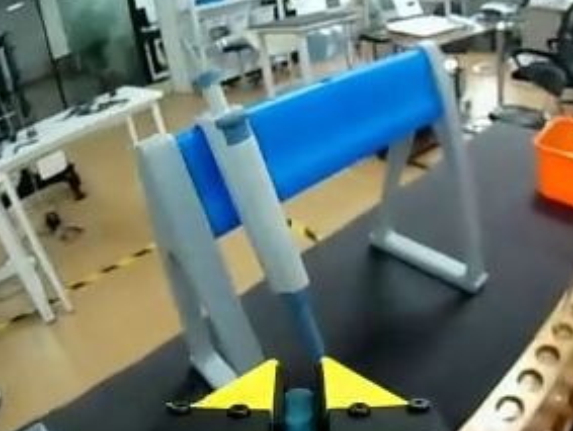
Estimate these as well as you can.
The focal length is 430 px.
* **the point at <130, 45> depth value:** 534 centimetres.
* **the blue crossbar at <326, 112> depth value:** 31 centimetres.
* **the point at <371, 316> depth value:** 46 centimetres.
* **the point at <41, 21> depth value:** 444 centimetres.
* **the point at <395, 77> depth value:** 35 centimetres.
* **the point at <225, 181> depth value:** 25 centimetres.
